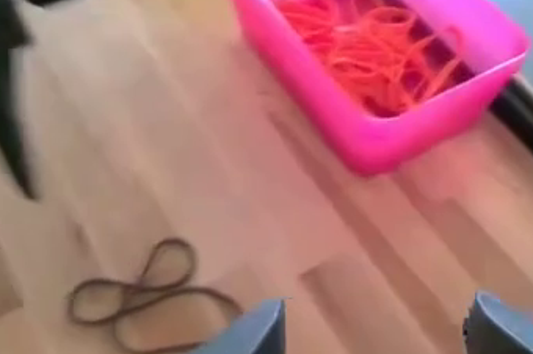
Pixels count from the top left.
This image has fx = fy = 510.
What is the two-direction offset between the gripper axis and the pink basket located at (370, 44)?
Right: 14 mm / up: 53 mm.
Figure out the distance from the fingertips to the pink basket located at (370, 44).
280 mm.
